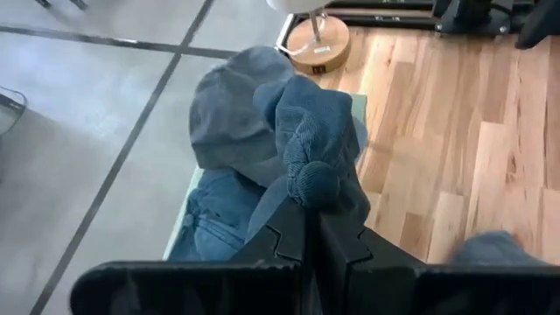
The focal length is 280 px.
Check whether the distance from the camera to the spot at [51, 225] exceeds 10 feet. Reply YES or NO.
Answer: NO.
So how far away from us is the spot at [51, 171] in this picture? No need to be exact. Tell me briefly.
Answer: About 7 feet.
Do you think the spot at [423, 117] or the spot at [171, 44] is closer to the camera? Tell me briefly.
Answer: It looks like the spot at [423, 117] is nearer.
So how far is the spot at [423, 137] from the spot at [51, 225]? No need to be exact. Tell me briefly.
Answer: Best guess: 7 feet.
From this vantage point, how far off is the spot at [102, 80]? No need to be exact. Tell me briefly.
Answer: It's roughly 7 feet from the lens.
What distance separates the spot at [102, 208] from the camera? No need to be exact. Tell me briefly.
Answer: Depth: 6 feet.
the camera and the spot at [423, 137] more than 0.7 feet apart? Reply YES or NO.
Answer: YES.
